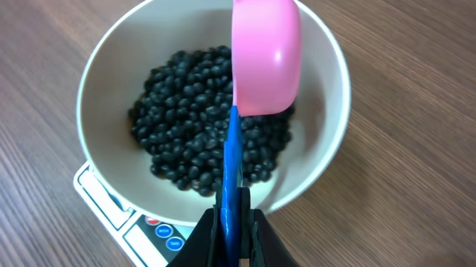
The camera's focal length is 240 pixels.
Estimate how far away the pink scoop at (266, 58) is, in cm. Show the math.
Physical size ≈ 3.4 cm
Endpoints: (232, 58), (300, 58)
Size in the image = 300 - 232 = 68 px
Distance from the camera = focal length × physical size / size in the image = 240 × 3.4 / 68 = 12.0 cm
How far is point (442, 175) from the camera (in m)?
0.21
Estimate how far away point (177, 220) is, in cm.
12.7
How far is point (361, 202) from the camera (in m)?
0.21
